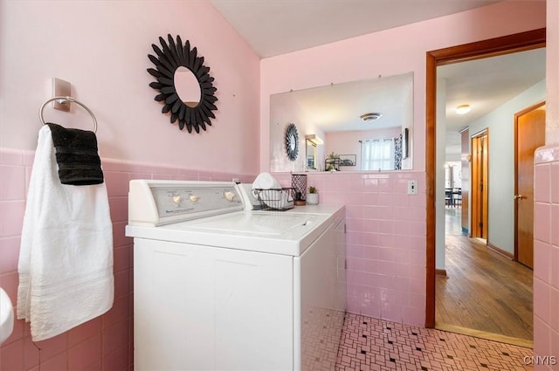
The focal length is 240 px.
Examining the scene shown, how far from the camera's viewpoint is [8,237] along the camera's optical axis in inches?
29.0

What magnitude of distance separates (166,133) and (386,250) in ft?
5.75

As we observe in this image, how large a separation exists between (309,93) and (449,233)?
190 inches

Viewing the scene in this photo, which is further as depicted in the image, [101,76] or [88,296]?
[101,76]

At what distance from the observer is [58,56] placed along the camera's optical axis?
854 millimetres

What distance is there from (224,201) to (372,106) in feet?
4.75

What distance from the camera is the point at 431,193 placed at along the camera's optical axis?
1.74m

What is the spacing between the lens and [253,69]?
2.15 m

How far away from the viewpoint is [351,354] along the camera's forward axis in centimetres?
148

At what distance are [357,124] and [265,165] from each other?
900 millimetres

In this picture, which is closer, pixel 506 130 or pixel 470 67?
pixel 470 67

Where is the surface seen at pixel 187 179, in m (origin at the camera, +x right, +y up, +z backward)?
(-0.55, 0.04, -1.41)

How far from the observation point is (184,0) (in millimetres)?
1393

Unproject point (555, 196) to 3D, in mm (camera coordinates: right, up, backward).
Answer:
(747, -31, -640)

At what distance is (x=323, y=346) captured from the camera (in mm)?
1010

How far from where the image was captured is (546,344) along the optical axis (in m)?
0.67

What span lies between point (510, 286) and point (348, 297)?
1841 millimetres

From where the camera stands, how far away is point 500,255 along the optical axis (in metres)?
3.46

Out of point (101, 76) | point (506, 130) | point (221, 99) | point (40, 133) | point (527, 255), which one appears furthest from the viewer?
point (506, 130)

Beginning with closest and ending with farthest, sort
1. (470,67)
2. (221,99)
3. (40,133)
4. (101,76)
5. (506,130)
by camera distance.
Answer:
1. (40,133)
2. (101,76)
3. (221,99)
4. (470,67)
5. (506,130)

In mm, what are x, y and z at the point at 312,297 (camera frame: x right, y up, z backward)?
(116, -395, -833)

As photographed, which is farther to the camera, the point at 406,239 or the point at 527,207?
the point at 527,207

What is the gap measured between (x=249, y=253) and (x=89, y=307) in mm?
601
